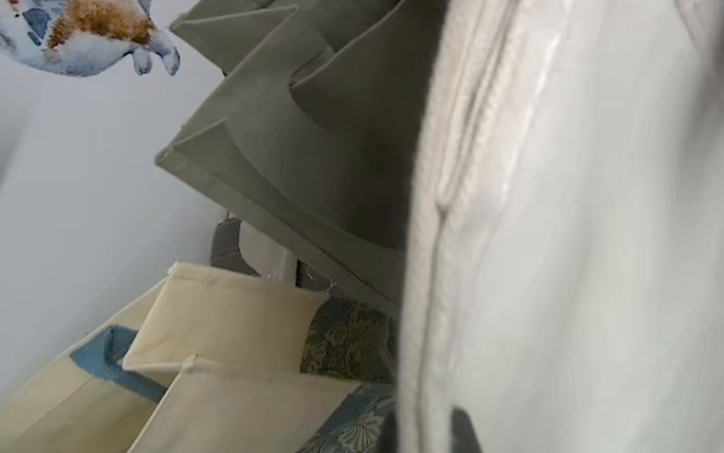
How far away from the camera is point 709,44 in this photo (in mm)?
127

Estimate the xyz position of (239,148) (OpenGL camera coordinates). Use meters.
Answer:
(-0.056, 0.036, -0.263)

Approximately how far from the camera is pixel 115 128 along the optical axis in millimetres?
618

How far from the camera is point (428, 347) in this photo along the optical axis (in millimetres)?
81

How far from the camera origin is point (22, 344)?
0.559 meters

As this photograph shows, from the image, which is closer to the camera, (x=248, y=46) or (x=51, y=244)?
(x=248, y=46)

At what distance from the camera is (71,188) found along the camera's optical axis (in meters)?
0.586

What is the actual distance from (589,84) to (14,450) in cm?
46.7

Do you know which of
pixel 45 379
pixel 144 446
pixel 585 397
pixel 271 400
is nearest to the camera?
pixel 585 397

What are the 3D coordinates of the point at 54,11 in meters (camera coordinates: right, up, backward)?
(-0.308, 0.209, -0.568)

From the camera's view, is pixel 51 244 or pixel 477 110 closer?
pixel 477 110

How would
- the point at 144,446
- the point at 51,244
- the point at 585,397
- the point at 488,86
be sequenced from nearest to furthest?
the point at 488,86, the point at 585,397, the point at 144,446, the point at 51,244

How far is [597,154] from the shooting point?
0.113m

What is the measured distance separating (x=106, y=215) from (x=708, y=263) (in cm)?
58.0

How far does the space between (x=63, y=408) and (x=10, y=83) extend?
0.302 m

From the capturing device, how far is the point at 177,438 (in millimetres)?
334

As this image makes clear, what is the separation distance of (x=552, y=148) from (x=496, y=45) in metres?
0.027

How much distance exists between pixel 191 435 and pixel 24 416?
5.84 inches

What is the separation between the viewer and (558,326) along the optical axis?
126 millimetres

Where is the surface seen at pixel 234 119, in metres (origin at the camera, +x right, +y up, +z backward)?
(-0.059, 0.050, -0.265)

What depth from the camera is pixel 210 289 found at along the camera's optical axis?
359 mm

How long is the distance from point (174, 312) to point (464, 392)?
0.274 metres
